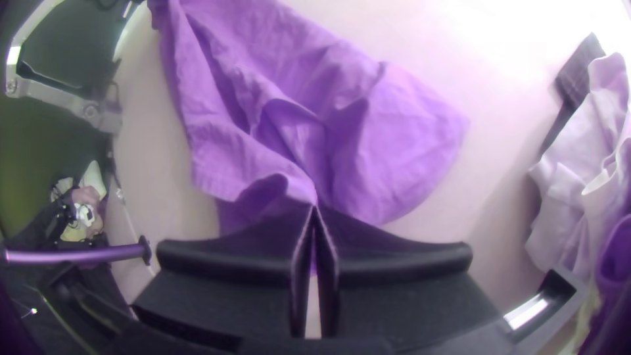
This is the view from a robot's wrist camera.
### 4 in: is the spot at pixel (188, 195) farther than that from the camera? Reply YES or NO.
YES.

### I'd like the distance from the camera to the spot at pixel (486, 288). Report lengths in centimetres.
13.1 cm, roughly.

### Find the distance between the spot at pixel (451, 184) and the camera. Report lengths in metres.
Its depth is about 0.159 m.

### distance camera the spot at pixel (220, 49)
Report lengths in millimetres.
Estimated at 232 mm.

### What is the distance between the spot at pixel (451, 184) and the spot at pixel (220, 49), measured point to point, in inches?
About 10.9 in, straight-line.

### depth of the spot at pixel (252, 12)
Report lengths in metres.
That's 0.251 m.

